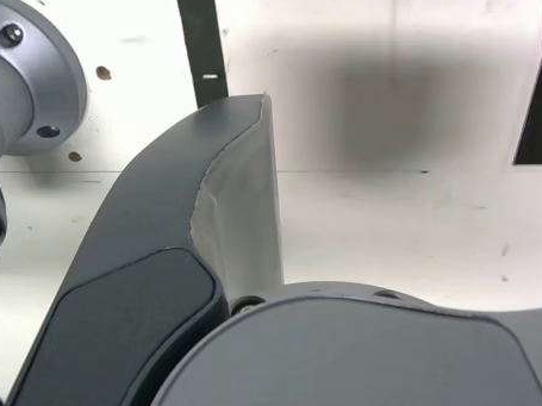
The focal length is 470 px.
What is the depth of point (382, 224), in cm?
32.0
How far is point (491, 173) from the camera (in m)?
0.288
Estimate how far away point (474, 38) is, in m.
0.240
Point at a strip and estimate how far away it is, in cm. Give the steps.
Pixel: (195, 11)
Endpoints: (180, 16), (216, 10)
Size in pixels = √((216 - 180)² + (16 - 10)²) = 36 px
Physical size ≈ 1.9 cm
Depth = focal length × physical size / size in pixels = 470 × 1.9 / 36 = 24.8 cm
